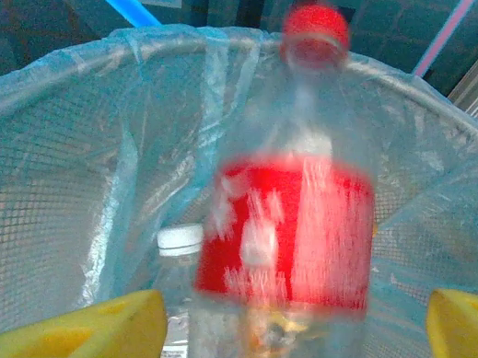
Query: To grab the bottle at <180, 242>, do I steer left or right?
Result: Left.
Query: Along the gripper's pointing direction, would the bottle at <180, 242> lie beyond a 9.2 inches advance?
Result: No.
